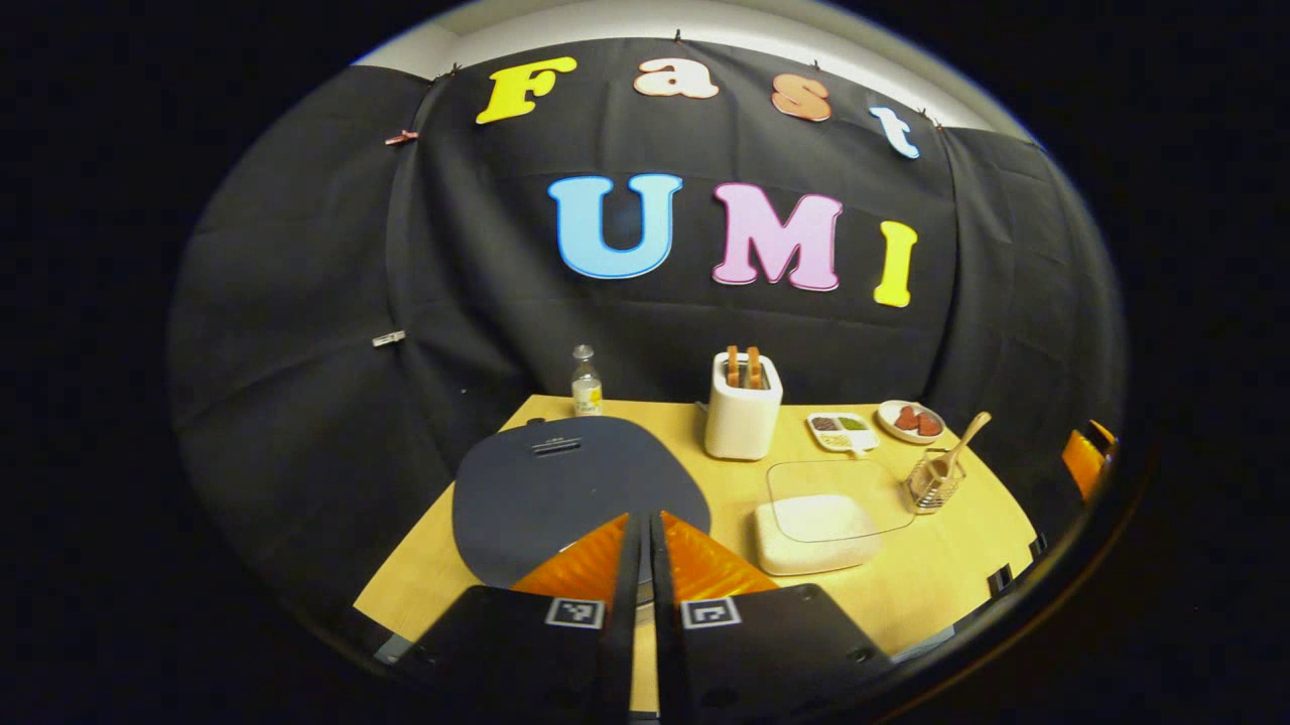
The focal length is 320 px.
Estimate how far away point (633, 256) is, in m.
0.74
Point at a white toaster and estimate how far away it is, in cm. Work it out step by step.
Pixel: (744, 409)
Opposite edges: (708, 403), (778, 410)
Size in pixels = √((778 − 708)² + (410 − 403)²) = 70 px
Physical size ≈ 12.6 cm
Depth = focal length × physical size / size in pixels = 320 × 12.6 / 70 = 57.6 cm
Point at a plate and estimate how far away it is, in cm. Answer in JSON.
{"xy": [910, 421], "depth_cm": 60.8}
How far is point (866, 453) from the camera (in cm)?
55.1
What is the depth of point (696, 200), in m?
0.69
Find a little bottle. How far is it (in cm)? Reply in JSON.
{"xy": [585, 382], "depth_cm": 69.0}
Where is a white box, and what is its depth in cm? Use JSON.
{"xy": [819, 533], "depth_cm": 34.4}
